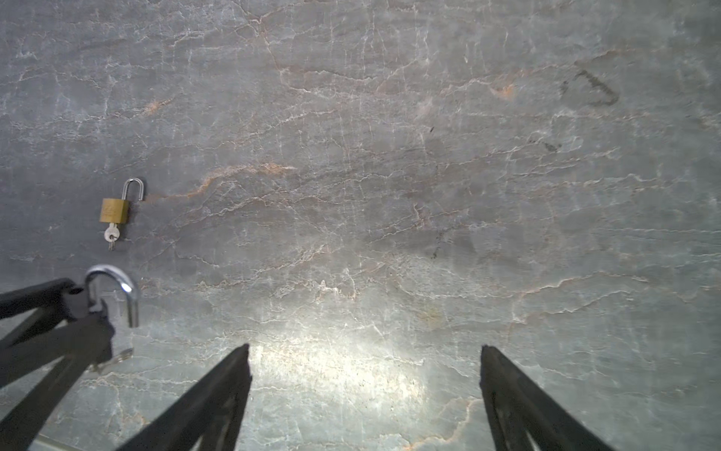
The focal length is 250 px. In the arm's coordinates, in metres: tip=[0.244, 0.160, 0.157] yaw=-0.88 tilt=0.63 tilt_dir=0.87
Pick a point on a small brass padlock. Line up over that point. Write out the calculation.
Small brass padlock: at (113, 212)
Going straight down, the gripper lands at: (381, 299)
Offset right in the picture ≈ -0.283 m
Offset up in the picture ≈ 0.082 m
Picture right, in the arm's axes = (cos(yaw), sin(yaw)) = (cos(-0.88), sin(-0.88)) = (0.637, -0.771)
Picture up, in the arm's axes = (-sin(yaw), cos(yaw)) = (0.771, 0.637)
Move = offset right * picture right + offset up * picture up = -0.283 * (0.637, -0.771) + 0.082 * (0.771, 0.637) = (-0.117, 0.270) m
Goal = tip + move = (0.244, 0.160) + (-0.117, 0.270) = (0.127, 0.430) m
Length of the move = sqrt((-0.117)^2 + 0.270^2) = 0.294 m
Lined up before moving (within 0.02 m)? 0.294 >= 0.02, so no
